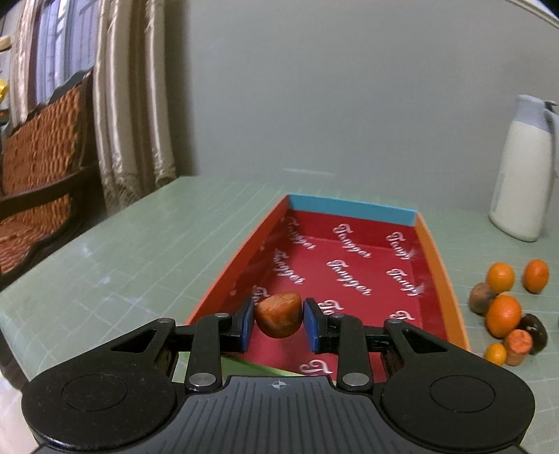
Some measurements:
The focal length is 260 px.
What's the range from the camera to the surface at (x=71, y=151)?
57.0 cm
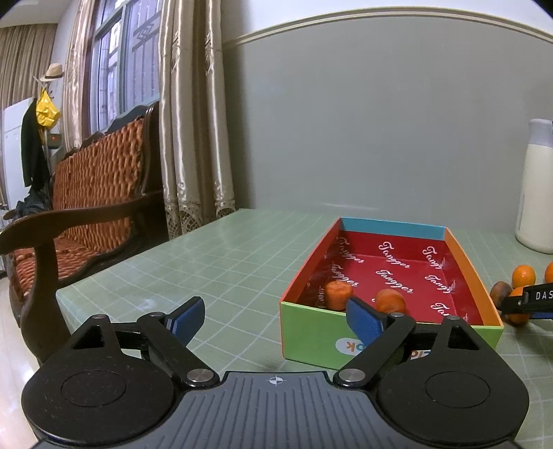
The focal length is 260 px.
What's the range from the camera to the surface at (x=478, y=338)?
6.9 cm
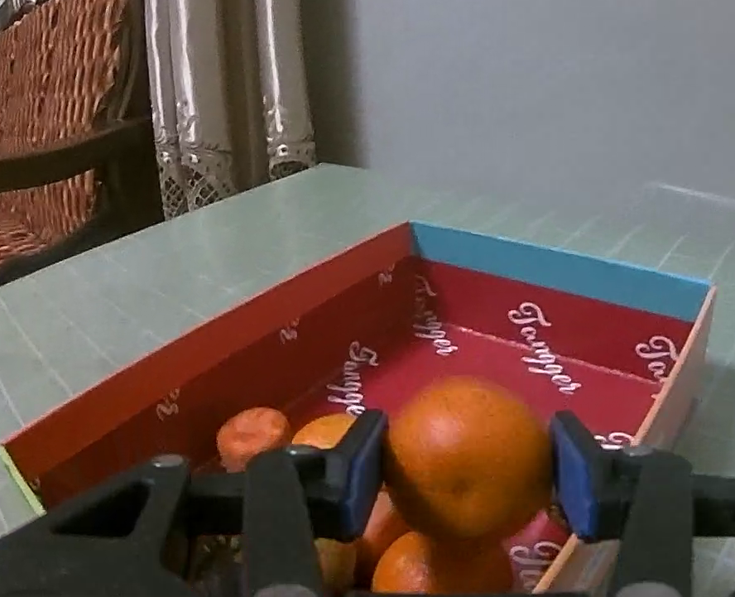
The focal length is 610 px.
What's the range from the camera to the surface at (x=144, y=299)?
41.6 cm
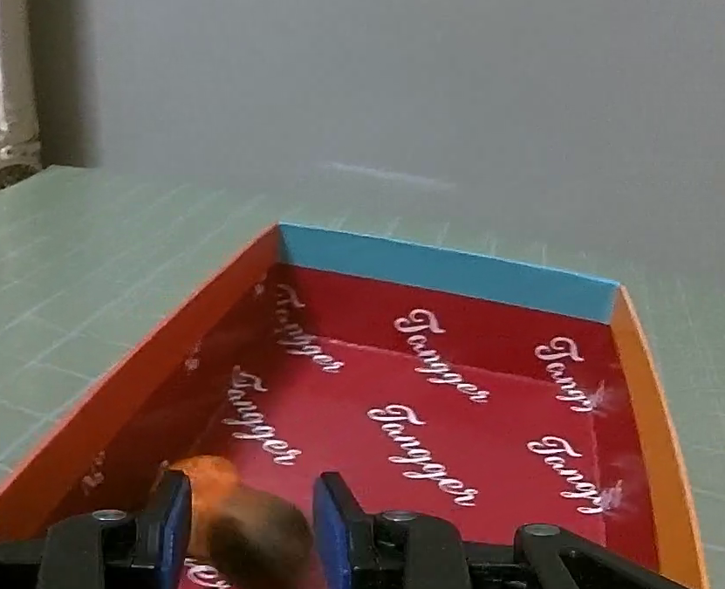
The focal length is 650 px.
What's the range from the camera to the surface at (x=704, y=512)?
23.2 cm
